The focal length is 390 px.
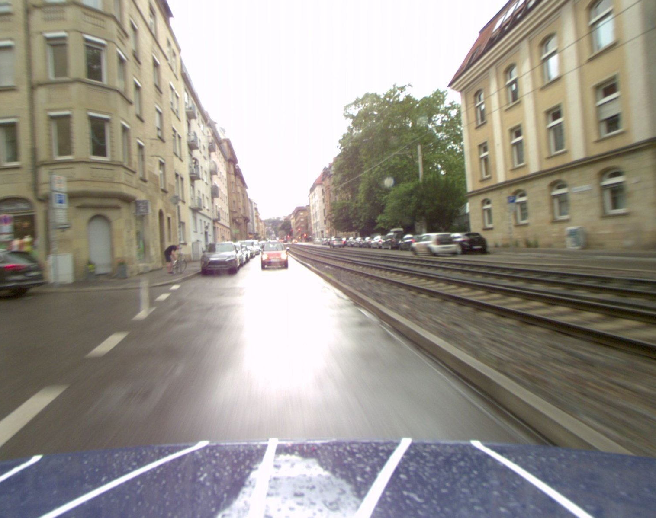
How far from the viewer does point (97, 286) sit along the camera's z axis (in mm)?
13543

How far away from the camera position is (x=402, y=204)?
4453 cm

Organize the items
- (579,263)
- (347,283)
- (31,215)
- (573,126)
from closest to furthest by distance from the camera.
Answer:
(347,283)
(579,263)
(31,215)
(573,126)

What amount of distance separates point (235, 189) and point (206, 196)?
28.9m

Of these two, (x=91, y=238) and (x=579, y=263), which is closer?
(x=579, y=263)

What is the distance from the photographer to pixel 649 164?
1900 cm

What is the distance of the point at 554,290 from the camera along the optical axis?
31.0ft

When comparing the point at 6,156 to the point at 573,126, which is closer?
the point at 6,156

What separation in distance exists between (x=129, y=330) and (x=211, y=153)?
133 feet

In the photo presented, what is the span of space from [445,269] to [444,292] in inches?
195

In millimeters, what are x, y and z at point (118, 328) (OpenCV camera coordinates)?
(-4198, 1378, 7357)

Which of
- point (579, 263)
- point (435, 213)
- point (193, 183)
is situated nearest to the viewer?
point (579, 263)

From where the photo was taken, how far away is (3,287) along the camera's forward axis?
32.9 ft

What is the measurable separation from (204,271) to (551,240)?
20.1m

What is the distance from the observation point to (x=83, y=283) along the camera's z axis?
14.8 meters

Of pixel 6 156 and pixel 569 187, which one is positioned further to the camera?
pixel 569 187

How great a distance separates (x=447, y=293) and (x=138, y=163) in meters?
16.2

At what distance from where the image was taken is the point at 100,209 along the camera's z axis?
15359 millimetres

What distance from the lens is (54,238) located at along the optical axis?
12.4 metres

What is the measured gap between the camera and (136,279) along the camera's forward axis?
642 inches

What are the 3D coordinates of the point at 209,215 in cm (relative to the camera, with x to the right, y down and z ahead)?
(-1279, -469, 4005)

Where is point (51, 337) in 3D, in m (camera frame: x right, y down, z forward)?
(-5.05, 1.43, 6.57)

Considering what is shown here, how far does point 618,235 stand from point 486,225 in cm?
1179
